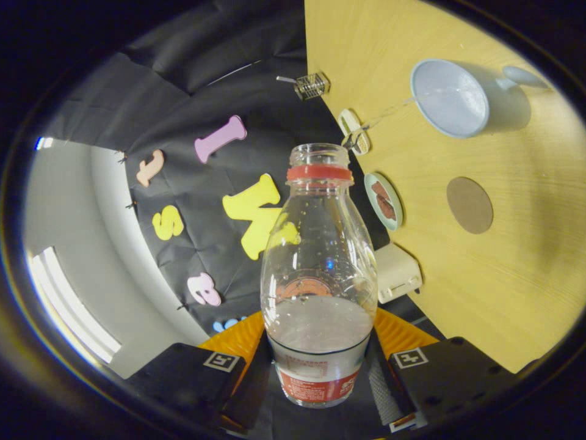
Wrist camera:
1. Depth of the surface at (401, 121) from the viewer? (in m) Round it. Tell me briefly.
The depth is 0.27 m.
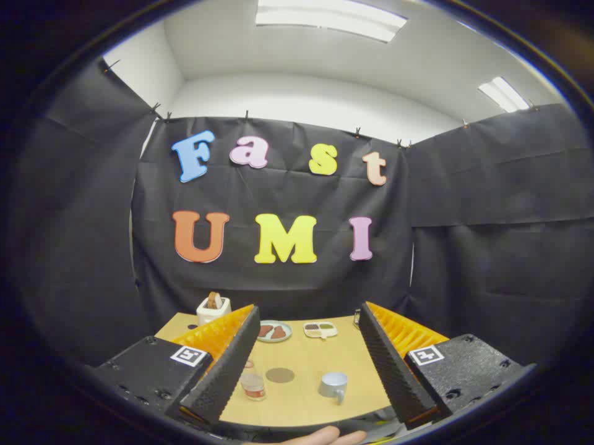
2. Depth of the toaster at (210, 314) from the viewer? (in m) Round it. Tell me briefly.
The depth is 0.69 m.
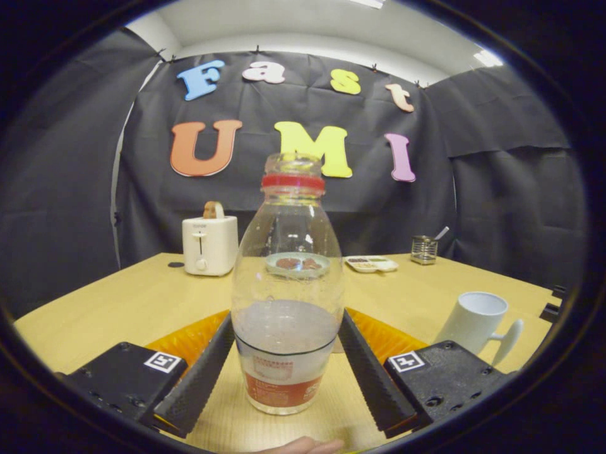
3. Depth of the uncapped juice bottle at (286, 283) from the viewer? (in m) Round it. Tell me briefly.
The depth is 0.10 m.
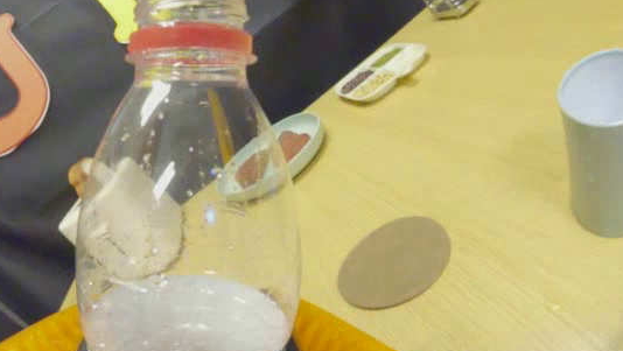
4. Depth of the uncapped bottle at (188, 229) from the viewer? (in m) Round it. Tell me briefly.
The depth is 0.08 m.
